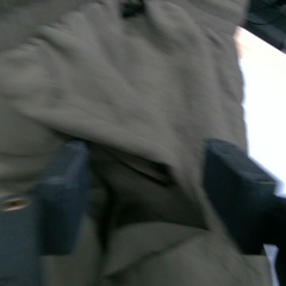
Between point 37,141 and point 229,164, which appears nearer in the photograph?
point 229,164

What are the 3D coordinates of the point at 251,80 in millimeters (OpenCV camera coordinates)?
(109, -63, 268)

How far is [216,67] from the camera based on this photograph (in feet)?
0.70

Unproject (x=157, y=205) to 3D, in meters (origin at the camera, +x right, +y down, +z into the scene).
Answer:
(0.008, 0.037, 0.153)

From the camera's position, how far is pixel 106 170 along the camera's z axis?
0.499 feet

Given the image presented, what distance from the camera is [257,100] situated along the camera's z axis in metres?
0.25

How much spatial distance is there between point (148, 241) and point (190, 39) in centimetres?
15.0

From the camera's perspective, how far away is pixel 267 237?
0.254 feet

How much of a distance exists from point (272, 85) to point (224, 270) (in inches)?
8.10

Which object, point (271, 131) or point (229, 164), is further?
point (271, 131)

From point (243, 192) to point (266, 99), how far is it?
212 millimetres

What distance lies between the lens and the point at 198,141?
0.17 meters

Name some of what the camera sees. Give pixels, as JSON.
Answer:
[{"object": "shorts", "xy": [135, 173]}]

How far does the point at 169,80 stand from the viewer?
0.642ft

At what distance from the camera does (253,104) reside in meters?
0.25

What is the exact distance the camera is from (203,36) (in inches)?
7.96

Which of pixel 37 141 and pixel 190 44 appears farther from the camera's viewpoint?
pixel 190 44

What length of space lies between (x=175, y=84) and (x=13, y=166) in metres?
0.12
